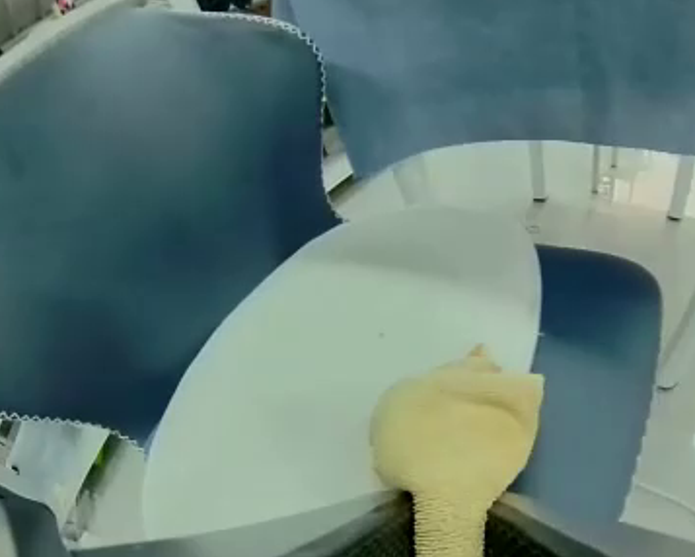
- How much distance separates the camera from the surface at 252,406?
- The camera sees the surface at 252,406 at a depth of 21.5 cm.
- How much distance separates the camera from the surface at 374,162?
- The camera sees the surface at 374,162 at a depth of 47.2 cm.
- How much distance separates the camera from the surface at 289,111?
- The camera sees the surface at 289,111 at a depth of 33.9 cm.
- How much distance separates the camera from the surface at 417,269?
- The camera sees the surface at 417,269 at a depth of 23.5 cm.
